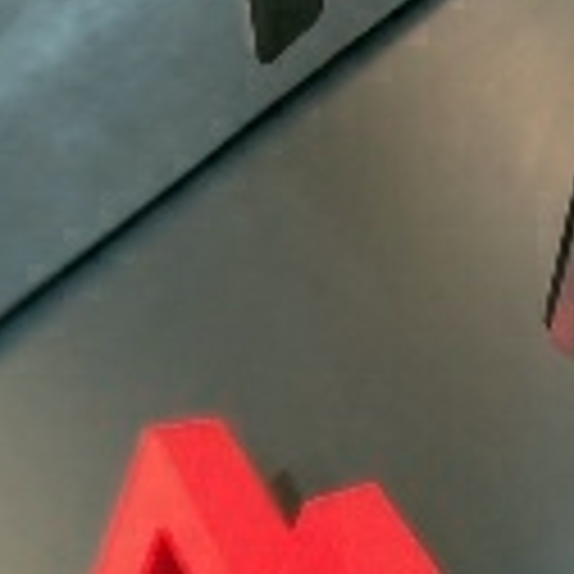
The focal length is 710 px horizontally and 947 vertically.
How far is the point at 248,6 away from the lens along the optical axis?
0.160 meters

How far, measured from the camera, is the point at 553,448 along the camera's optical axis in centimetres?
27.2

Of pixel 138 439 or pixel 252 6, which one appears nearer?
pixel 252 6

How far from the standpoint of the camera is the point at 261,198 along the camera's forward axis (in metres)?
0.349

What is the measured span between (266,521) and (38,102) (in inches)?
7.49

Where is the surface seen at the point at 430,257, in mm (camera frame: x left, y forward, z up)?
(-65, 316, 10)

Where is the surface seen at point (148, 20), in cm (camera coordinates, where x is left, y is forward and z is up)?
(6.4, 34.2, 9.3)

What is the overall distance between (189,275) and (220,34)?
89 mm

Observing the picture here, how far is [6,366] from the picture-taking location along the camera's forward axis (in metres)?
0.344

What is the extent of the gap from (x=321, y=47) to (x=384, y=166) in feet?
0.195

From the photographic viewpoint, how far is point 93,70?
13.40 inches

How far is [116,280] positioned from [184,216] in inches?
1.54

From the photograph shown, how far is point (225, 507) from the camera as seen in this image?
0.229 metres

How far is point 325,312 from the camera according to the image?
1.043 feet

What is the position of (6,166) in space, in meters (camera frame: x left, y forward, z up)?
(0.125, 0.338, 0.041)

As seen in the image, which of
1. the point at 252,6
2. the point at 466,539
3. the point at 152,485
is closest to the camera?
the point at 252,6

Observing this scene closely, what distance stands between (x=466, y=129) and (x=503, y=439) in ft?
0.393

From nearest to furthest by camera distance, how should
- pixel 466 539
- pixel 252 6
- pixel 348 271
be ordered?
pixel 252 6 < pixel 466 539 < pixel 348 271

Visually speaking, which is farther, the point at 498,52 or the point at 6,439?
the point at 498,52

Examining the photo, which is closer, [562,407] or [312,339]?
[562,407]

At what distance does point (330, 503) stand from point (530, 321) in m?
0.140

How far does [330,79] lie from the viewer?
368mm

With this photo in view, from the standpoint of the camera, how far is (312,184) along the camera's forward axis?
0.346 meters
